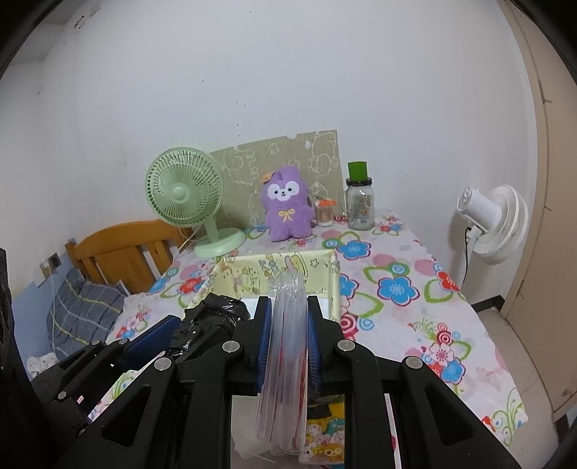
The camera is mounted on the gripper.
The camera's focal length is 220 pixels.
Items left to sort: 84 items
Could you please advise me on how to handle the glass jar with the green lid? Please grip it firmly around its body rather than by the lid, and set it down gently.
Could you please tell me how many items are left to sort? 84 items
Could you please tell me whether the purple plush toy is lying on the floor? No, the purple plush toy is not on the floor; it is on the table.
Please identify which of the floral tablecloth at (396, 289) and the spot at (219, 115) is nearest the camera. floral tablecloth at (396, 289)
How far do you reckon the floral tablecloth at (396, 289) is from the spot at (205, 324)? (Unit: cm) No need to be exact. 35
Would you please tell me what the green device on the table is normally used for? It is a fan, normally used to blow air and keep people cool.
